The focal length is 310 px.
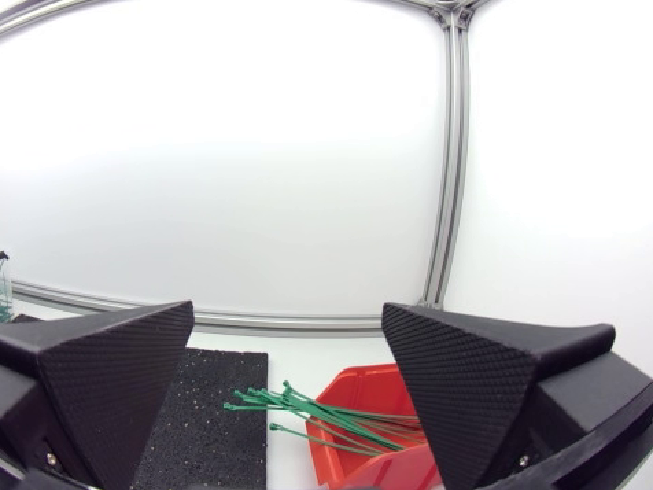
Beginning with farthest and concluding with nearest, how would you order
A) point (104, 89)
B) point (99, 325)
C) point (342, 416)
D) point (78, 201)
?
point (78, 201) → point (104, 89) → point (342, 416) → point (99, 325)

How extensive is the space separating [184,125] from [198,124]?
0.029m

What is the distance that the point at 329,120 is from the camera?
0.586m

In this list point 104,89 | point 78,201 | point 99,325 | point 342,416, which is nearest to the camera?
point 99,325

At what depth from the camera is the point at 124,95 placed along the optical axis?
49.4 cm

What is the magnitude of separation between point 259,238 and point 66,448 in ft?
1.982

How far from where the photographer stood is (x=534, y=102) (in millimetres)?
387

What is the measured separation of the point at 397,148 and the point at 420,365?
603 mm

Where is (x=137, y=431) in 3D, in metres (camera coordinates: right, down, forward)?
(-0.048, 0.051, 0.060)

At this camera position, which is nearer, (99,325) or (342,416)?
(99,325)

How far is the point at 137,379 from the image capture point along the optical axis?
0.207 feet

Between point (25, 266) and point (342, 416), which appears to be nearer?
point (342, 416)

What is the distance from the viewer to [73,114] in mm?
476

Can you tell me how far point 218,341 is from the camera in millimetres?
592

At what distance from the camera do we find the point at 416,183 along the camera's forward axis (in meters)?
0.651

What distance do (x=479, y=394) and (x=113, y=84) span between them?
0.738 meters

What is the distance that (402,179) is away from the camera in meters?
0.644

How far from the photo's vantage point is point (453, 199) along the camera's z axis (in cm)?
62.9

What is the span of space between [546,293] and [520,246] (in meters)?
0.096

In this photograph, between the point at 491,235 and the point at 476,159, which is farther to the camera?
the point at 476,159

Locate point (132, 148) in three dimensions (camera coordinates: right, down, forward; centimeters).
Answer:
(-39.7, -19.7, 53.1)

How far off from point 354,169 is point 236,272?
1.072ft

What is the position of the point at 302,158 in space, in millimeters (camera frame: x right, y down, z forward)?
(-46, -171, 599)
